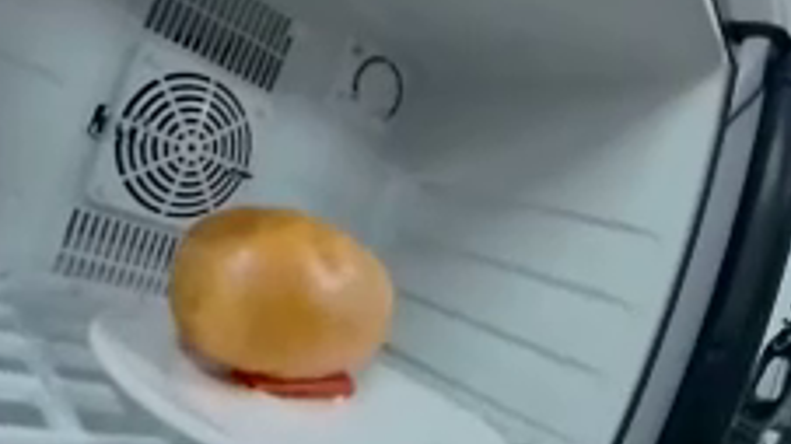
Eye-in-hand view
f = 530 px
<question>Would the round fan grille go between two walls 0.04 m apart?</question>
<answer>No.</answer>
<question>Compute the depth of the round fan grille in camera coordinates.</question>
<answer>0.277 m.</answer>
